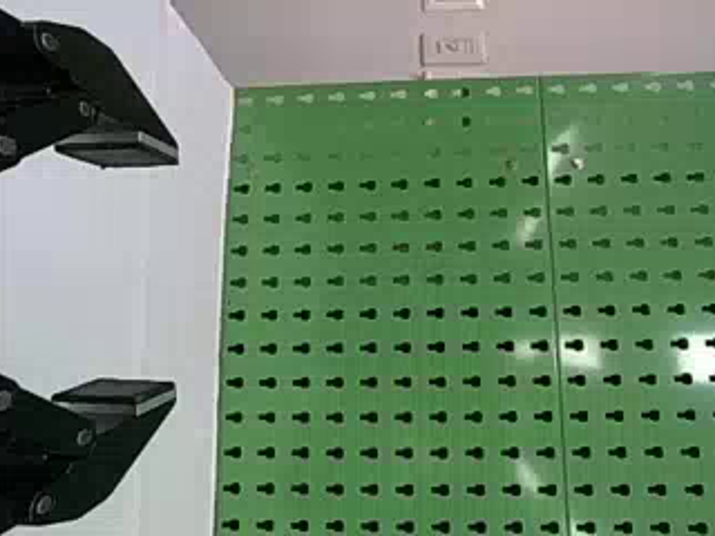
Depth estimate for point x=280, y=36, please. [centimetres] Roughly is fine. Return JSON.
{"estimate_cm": 96}

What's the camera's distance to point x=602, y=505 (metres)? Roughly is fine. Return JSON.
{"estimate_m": 0.64}

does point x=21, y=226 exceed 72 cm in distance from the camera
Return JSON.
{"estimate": false}

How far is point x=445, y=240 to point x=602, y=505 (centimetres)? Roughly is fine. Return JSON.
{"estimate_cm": 43}

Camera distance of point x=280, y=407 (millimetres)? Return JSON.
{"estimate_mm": 708}

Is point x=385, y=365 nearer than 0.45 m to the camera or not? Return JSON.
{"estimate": false}

